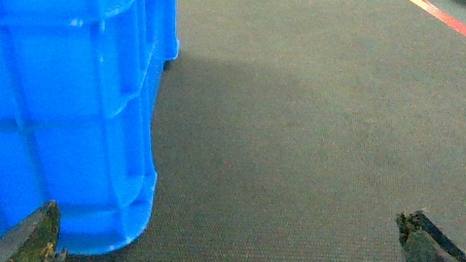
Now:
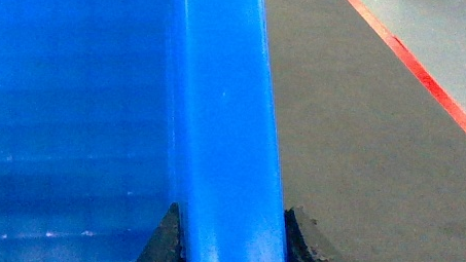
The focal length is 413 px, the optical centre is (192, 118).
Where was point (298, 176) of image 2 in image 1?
[306, 75]
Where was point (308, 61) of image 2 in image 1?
[324, 9]
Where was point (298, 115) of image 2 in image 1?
[311, 39]
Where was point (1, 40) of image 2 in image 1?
out of view
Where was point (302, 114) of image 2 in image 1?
[315, 39]
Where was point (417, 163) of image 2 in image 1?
[439, 72]
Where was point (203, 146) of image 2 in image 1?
moved
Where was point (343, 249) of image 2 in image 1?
[351, 123]
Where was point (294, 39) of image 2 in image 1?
out of view
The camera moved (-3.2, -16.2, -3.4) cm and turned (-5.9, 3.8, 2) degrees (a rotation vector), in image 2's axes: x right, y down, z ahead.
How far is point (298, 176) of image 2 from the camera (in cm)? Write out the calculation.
In image 1: (306, 75)
Lens distortion: small
Without the rotation = (306, 75) rotated by (5.9, -3.8, -2) degrees = (276, 29)
Shift in y = 29 - 176 = -147 px
Pixels from centre = 29 - 118 = -89 px
Depth = (focal length * move down - pixels from centre * move ahead) / shift = (413 * (-16.2) - (-89) * (-3.4)) / (-147) = (-6690.6 - 302.6) / (-147) = -6993.2 / (-147) = 47.6 cm
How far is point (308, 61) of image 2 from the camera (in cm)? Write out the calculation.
In image 1: (324, 9)
Lens distortion: small
Without the rotation = (324, 9) rotated by (5.9, -3.8, -2) degrees = (294, -40)
Shift in y = -40 - 61 = -101 px
Pixels from centre = -40 - 118 = -158 px
Depth = (focal length * move down - pixels from centre * move ahead) / shift = (413 * (-16.2) - (-158) * (-3.4)) / (-101) = (-6690.6 - 537.2) / (-101) = -7227.8 / (-101) = 71.6 cm
